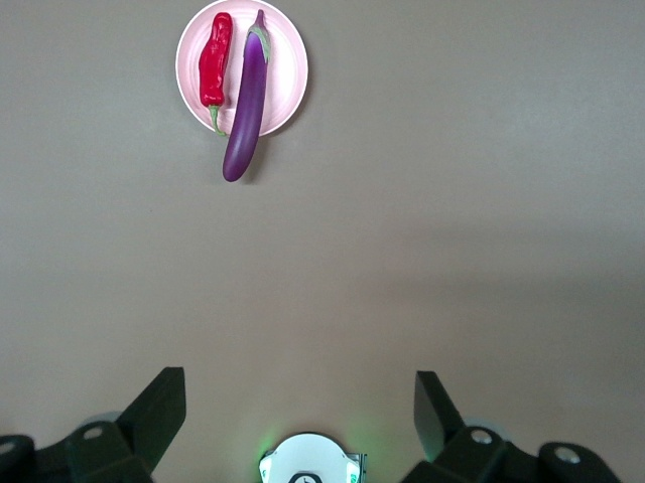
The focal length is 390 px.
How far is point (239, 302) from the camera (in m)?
0.674
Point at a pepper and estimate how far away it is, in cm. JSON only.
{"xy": [214, 59], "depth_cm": 56.6}
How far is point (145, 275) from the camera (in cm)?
67.0
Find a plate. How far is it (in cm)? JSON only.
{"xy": [287, 72], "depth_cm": 59.2}
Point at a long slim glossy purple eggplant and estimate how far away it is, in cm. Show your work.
Location: (245, 133)
Edges: (235, 180), (264, 23)
Size in the image = sqrt((264 - 235)**2 + (180 - 23)**2) = 160 px
Physical size ~ 23.5 cm
Distance = focal length * physical size / size in the image = 390 * 23.5 / 160 = 57.3 cm
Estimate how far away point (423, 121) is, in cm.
60.6
